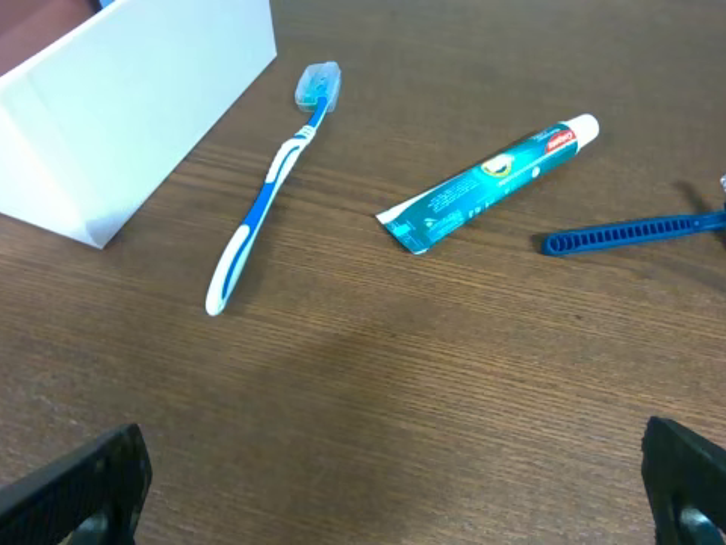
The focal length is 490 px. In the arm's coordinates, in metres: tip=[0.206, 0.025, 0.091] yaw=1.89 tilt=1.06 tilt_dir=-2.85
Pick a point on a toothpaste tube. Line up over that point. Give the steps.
Toothpaste tube: pixel (439, 211)
Spot straight below the gripper: (368, 533)
Gap right in the picture ≈ 0.032 m
Gap up in the picture ≈ 0.147 m
Picture right, in the arm's axes = (cos(yaw), sin(yaw)) = (cos(1.89), sin(1.89)) = (-0.314, 0.949)
Picture up, in the arm's axes = (-sin(yaw), cos(yaw)) = (-0.949, -0.314)
Move = gap right × picture right + gap up × picture up = 0.032 × (-0.314, 0.949) + 0.147 × (-0.949, -0.314) = (-0.150, -0.016) m
Goal = tip + move = (0.206, 0.025) + (-0.150, -0.016) = (0.056, 0.009) m
Distance to move = √((-0.150)² + (-0.016)²) = 0.151 m
Lined up already (within 0.02 m)? 0.151 ≥ 0.02, so no
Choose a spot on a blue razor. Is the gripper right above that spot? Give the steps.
Blue razor: pixel (590, 239)
Spot straight below the gripper: (368, 533)
Gap right in the picture ≈ 0.112 m
Gap up in the picture ≈ 0.137 m
Picture right, in the arm's axes = (cos(yaw), sin(yaw)) = (cos(1.89), sin(1.89)) = (-0.314, 0.949)
Picture up, in the arm's axes = (-sin(yaw), cos(yaw)) = (-0.949, -0.314)
Move = gap right × picture right + gap up × picture up = 0.112 × (-0.314, 0.949) + 0.137 × (-0.949, -0.314) = (-0.165, 0.063) m
Goal = tip + move = (0.206, 0.025) + (-0.165, 0.063) = (0.041, 0.088) m
Distance to move = √((-0.165)² + 0.063²) = 0.177 m
Lined up (within 0.02 m)? 0.177 ≥ 0.02, so no
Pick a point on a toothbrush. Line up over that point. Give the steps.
Toothbrush: pixel (318, 88)
Spot straight below the gripper: (368, 533)
Gap right in the picture ≈ -0.039 m
Gap up in the picture ≈ 0.251 m
Picture right, in the arm's axes = (cos(yaw), sin(yaw)) = (cos(1.89), sin(1.89)) = (-0.314, 0.949)
Picture up, in the arm's axes = (-sin(yaw), cos(yaw)) = (-0.949, -0.314)
Move = gap right × picture right + gap up × picture up = -0.039 × (-0.314, 0.949) + 0.251 × (-0.949, -0.314) = (-0.226, -0.116) m
Goal = tip + move = (0.206, 0.025) + (-0.226, -0.116) = (-0.020, -0.091) m
Distance to move = √((-0.226)² + (-0.116)²) = 0.254 m
Lined up already (within 0.02 m)? 0.254 ≥ 0.02, so no
